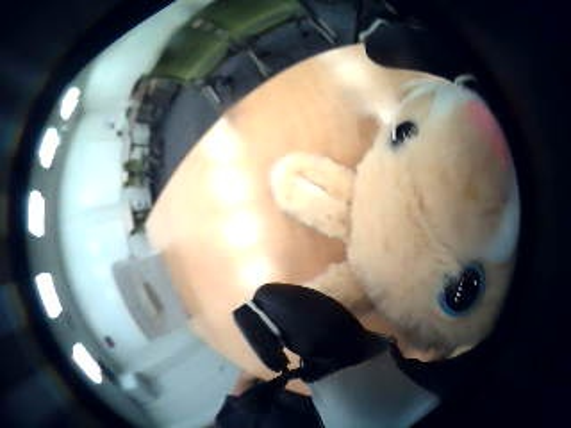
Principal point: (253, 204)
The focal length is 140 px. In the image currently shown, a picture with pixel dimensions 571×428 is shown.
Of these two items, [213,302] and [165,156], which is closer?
[213,302]

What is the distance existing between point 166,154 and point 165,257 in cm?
228.2

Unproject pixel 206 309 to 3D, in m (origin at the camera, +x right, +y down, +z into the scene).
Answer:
(-0.098, 0.216, 0.231)

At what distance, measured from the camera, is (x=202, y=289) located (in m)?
0.221

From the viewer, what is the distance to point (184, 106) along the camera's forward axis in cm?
162.4

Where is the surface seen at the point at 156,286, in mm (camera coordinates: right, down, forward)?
(-264, 220, 287)

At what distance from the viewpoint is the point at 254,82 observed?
2.954ft

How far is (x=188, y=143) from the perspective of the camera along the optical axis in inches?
61.16

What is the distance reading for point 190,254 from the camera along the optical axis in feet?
0.740

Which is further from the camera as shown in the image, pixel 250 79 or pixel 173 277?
pixel 250 79

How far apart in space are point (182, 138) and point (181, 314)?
1.967 meters

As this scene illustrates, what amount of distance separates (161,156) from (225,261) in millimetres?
2764

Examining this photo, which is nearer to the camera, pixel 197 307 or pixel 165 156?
pixel 197 307

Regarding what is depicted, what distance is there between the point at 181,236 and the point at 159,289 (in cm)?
21.7

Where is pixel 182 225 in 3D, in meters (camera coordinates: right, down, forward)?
(-0.127, 0.037, 0.229)

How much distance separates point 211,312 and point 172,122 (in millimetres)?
2645

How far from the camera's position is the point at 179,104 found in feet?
5.716

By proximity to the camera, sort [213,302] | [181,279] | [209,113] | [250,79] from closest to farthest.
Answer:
[213,302] < [181,279] < [250,79] < [209,113]

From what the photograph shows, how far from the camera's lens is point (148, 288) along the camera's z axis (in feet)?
0.886

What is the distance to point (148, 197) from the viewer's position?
2460 mm

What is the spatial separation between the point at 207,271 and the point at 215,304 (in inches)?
2.71

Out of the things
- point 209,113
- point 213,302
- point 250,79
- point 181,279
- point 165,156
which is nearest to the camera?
point 213,302

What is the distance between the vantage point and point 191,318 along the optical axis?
0.315 meters
